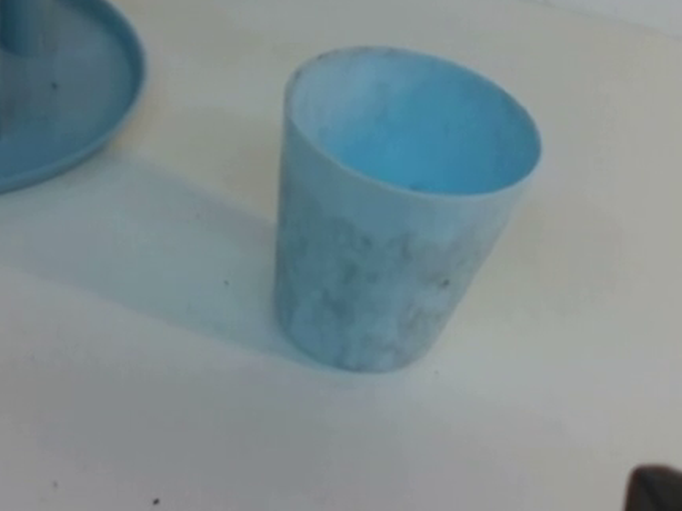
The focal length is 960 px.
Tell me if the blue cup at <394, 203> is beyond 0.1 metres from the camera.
Yes.
